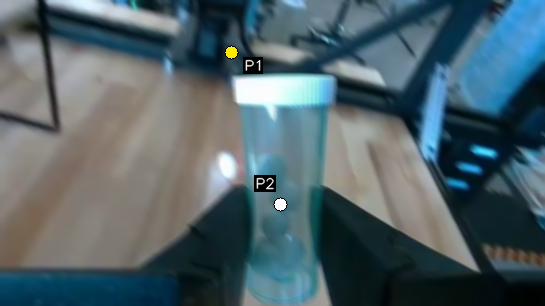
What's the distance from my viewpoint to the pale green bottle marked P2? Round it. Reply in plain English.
Measured from the camera, the pale green bottle marked P2 is 4in away.
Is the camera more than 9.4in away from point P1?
yes
